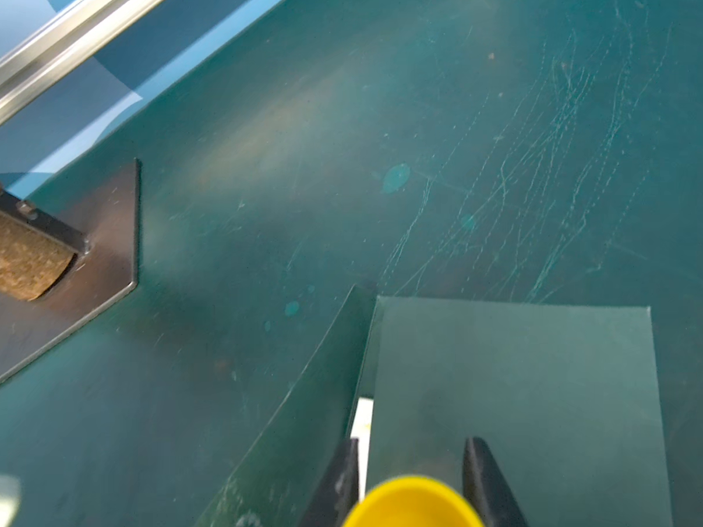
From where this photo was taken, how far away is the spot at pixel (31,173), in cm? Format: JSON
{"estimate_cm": 47.5}
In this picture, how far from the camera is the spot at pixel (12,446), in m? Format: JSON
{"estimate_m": 0.264}
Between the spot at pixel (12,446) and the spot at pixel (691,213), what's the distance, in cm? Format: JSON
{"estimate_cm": 37.8}
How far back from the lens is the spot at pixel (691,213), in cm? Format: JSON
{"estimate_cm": 14.5}
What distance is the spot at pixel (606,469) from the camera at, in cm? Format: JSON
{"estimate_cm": 12.2}
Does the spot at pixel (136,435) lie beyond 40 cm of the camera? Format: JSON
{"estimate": false}
